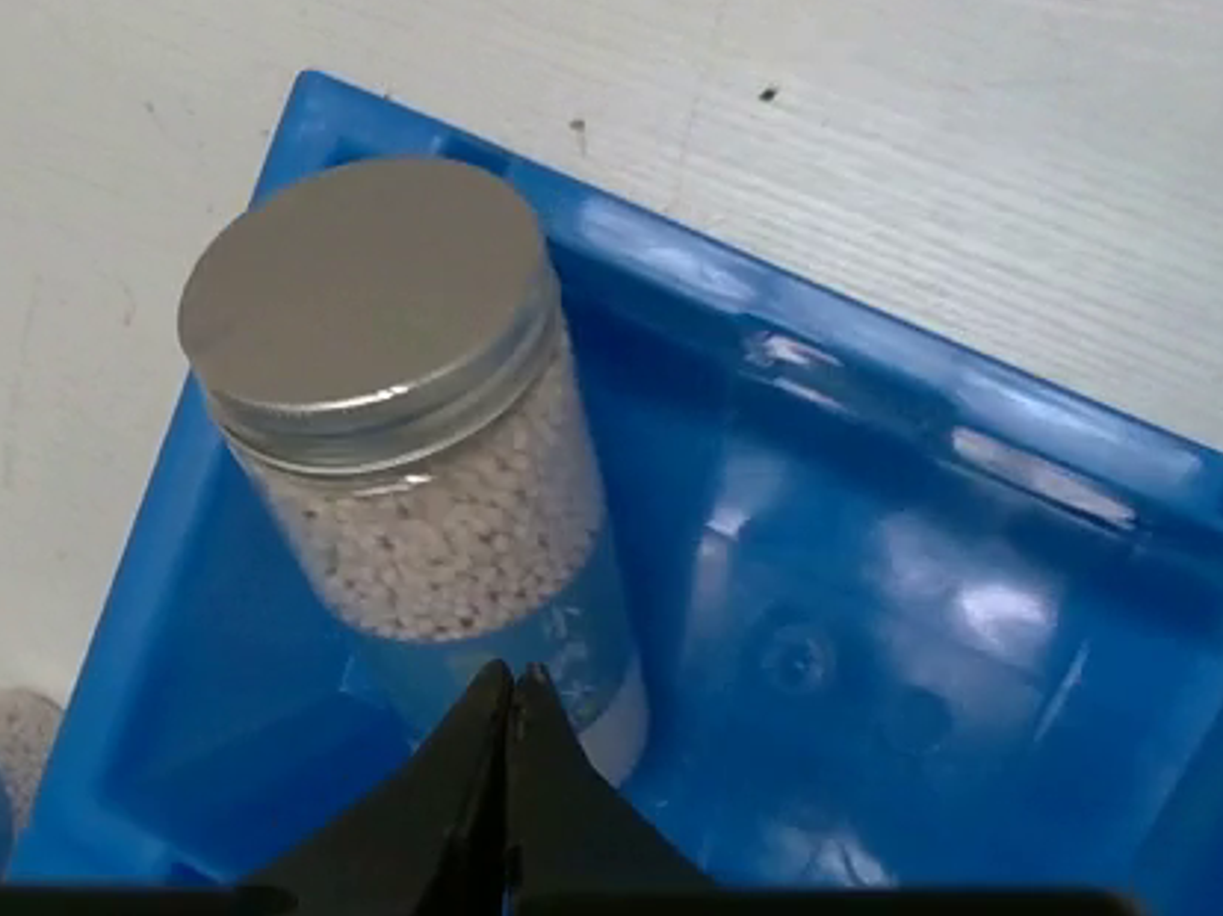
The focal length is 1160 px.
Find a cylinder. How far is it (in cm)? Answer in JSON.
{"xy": [373, 335], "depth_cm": 16.6}
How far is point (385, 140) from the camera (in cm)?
19.6
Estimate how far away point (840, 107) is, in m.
0.283
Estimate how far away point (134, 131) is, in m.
0.328
